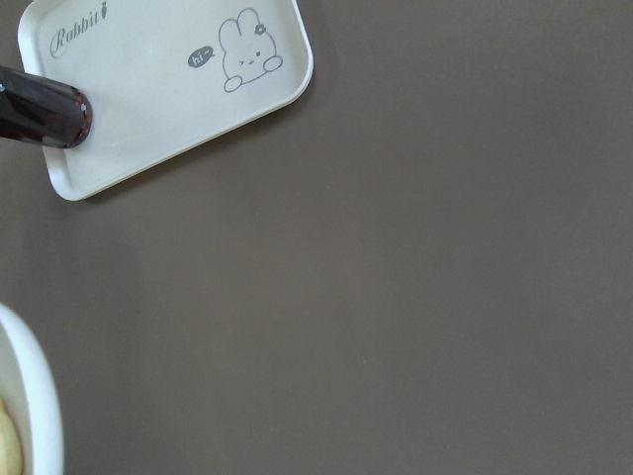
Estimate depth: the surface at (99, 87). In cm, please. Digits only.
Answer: 46
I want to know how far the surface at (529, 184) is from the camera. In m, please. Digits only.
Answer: 0.32
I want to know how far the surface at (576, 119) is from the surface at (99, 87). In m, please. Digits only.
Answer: 0.43
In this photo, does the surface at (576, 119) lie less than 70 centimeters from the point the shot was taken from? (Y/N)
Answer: Y
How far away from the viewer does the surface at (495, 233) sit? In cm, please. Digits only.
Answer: 33
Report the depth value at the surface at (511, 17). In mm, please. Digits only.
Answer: 320
